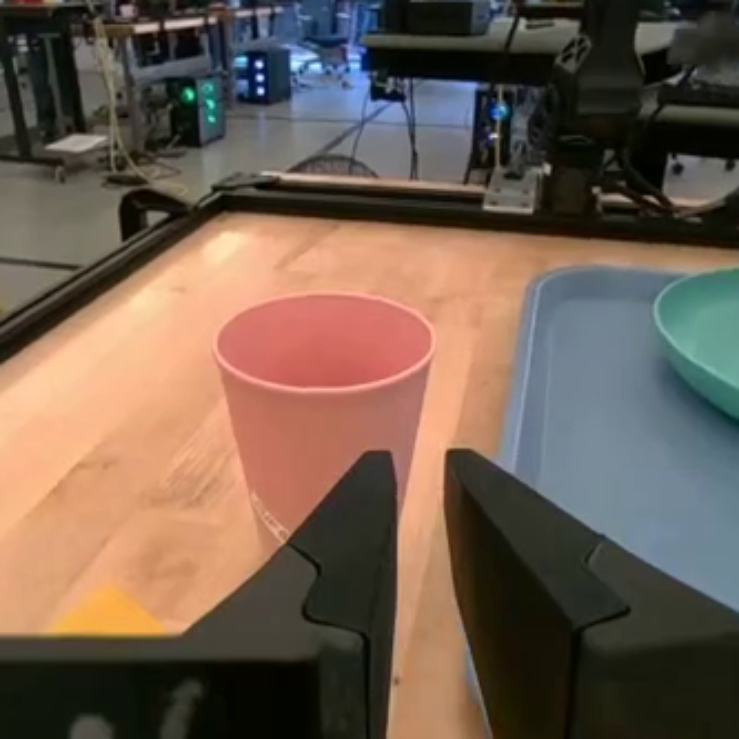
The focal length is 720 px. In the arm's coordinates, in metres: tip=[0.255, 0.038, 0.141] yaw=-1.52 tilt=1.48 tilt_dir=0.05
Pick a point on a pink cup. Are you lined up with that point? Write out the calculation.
Pink cup: at (325, 405)
Going straight down, the gripper lands: below the picture
Gap right in the picture ≈ -0.018 m
Gap up in the picture ≈ 0.112 m
Picture right, in the arm's axes = (cos(yaw), sin(yaw)) = (cos(-1.52), sin(-1.52)) = (0.051, -0.999)
Picture up, in the arm's axes = (-sin(yaw), cos(yaw)) = (0.999, 0.051)
Move = gap right × picture right + gap up × picture up = -0.018 × (0.051, -0.999) + 0.112 × (0.999, 0.051) = (0.111, 0.024) m
Goal = tip + move = (0.255, 0.038) + (0.111, 0.024) = (0.366, 0.062) m
Distance to move = √(0.111² + 0.024²) = 0.114 m
Lined up (within 0.02 m)? 0.114 ≥ 0.02, so no
